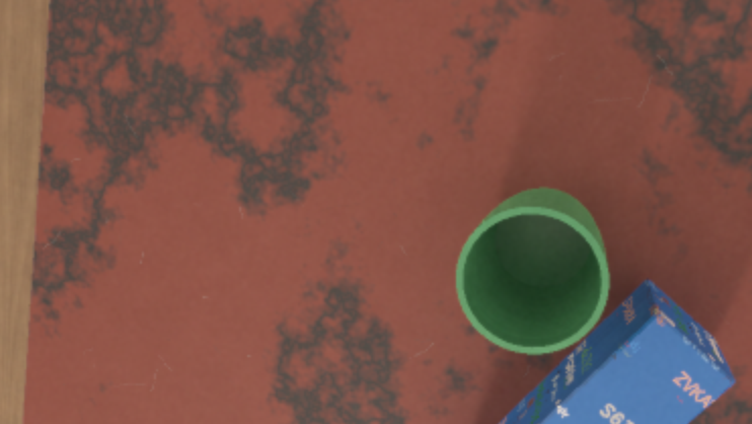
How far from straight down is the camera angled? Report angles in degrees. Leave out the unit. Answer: 19
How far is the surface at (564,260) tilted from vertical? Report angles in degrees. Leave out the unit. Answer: 90
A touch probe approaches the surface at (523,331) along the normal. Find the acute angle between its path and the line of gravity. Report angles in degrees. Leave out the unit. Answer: 89
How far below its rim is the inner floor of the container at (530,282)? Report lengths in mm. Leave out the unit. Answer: 51
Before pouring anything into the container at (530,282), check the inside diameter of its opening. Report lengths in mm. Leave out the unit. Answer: 37
